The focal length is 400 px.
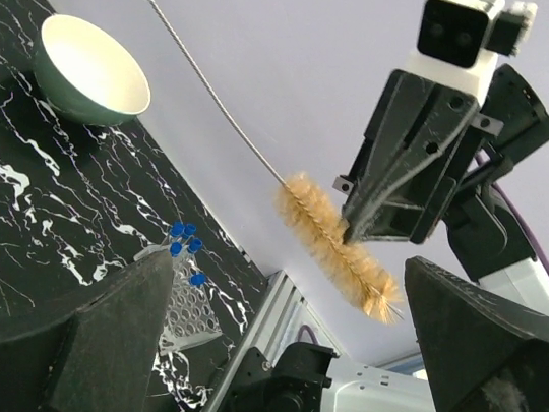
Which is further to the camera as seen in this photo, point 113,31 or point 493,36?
point 113,31

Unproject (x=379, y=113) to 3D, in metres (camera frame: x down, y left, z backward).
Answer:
(-0.059, -0.067, -0.250)

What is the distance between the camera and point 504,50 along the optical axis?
0.778 ft

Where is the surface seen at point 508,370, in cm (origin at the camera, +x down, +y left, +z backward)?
(3.4, -4.8, -7.7)

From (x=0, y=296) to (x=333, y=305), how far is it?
0.584 metres

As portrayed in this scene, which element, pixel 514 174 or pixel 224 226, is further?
pixel 224 226

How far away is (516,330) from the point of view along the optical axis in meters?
0.078

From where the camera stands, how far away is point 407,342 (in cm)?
79.5

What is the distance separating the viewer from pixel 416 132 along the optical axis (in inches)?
9.56

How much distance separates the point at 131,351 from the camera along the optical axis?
0.112 m

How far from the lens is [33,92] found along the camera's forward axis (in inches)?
20.90

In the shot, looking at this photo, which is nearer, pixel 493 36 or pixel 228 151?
pixel 493 36

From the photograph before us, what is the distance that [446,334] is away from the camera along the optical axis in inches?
4.24

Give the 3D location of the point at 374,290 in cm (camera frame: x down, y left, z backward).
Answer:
(4.4, -5.3, -20.5)

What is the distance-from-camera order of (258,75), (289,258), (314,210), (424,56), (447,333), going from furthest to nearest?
(289,258)
(258,75)
(424,56)
(314,210)
(447,333)

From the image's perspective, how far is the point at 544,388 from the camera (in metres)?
0.066

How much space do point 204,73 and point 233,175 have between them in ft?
0.609

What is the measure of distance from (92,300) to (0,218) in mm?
399

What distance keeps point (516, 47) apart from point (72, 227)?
47.1cm

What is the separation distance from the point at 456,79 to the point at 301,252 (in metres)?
0.564

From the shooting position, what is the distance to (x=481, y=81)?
244mm

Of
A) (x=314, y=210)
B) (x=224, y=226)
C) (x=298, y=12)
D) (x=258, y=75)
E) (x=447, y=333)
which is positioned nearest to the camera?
(x=447, y=333)

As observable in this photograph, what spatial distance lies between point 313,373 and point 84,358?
0.401m
